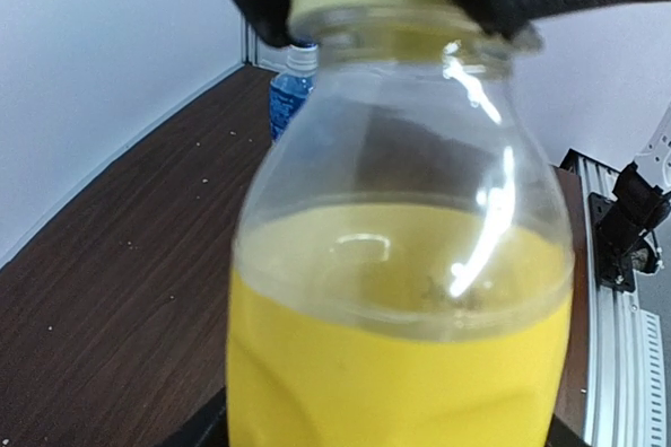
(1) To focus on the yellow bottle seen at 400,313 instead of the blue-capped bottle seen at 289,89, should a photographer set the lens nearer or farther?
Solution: nearer
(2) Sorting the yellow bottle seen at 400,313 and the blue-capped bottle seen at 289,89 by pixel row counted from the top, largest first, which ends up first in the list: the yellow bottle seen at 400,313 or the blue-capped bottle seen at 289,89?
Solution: the yellow bottle
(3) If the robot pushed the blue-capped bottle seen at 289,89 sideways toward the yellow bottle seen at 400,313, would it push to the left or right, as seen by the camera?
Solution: right
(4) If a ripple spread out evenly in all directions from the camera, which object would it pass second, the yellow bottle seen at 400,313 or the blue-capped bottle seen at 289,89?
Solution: the blue-capped bottle
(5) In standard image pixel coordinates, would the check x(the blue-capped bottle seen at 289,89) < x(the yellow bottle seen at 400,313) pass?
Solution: yes
